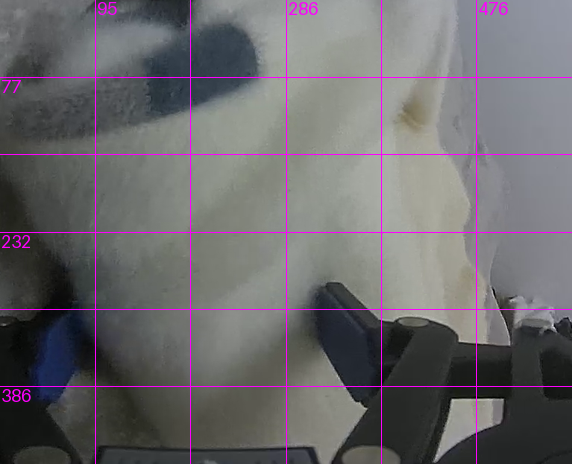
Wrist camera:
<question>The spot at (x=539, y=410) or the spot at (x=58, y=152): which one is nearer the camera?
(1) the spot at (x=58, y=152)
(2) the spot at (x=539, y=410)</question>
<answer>2</answer>
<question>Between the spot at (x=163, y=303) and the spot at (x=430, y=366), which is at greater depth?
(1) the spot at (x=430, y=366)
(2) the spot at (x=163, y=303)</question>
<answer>2</answer>
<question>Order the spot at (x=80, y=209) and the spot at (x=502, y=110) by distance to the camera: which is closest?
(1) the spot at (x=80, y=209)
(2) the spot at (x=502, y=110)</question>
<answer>1</answer>
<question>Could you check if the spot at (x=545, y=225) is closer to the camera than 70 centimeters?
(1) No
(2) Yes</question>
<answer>1</answer>
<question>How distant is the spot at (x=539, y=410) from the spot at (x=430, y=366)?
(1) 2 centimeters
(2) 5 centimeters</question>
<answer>1</answer>
